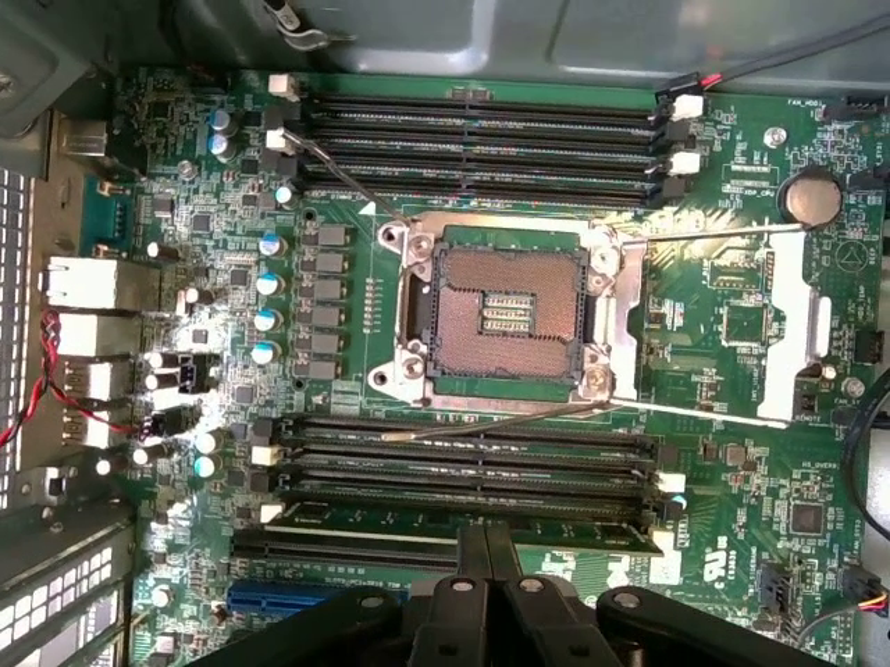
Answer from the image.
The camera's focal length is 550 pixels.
1. the CPU socket near 511,323, width
In m, please.
0.086
